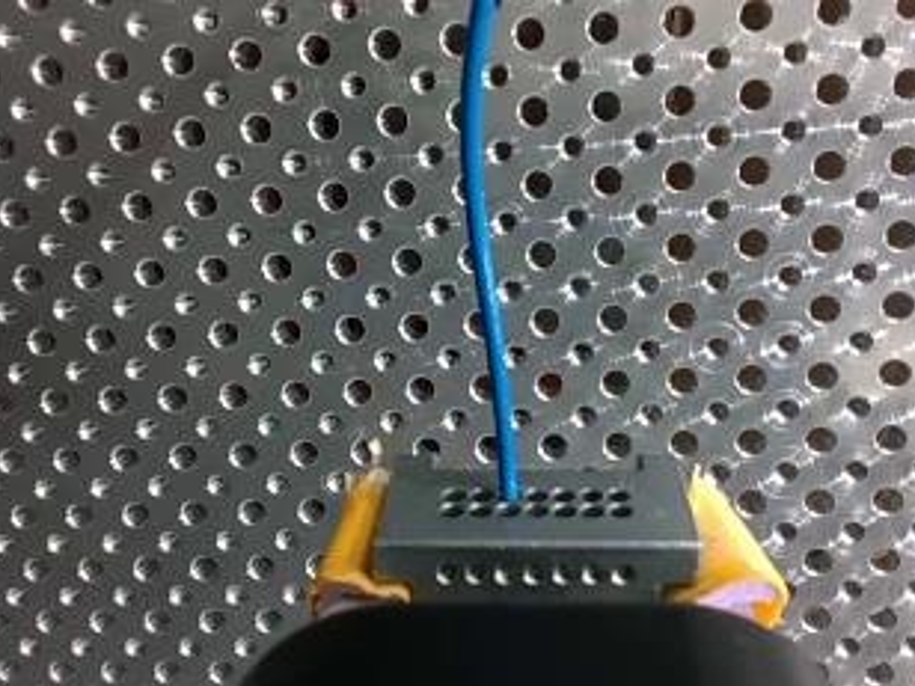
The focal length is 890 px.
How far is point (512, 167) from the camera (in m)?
0.255
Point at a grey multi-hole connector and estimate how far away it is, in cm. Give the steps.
Location: (595, 539)
Opposite edges: (378, 530), (693, 526)
Apparent span = sqrt((693 - 378)^2 + (530 - 526)^2) = 315 px
Physical span ≈ 4.0 cm
Depth = focal length * physical span / apparent span = 890 * 4.0 / 315 = 11.3 cm
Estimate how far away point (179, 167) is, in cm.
26.4
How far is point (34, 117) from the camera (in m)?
0.264
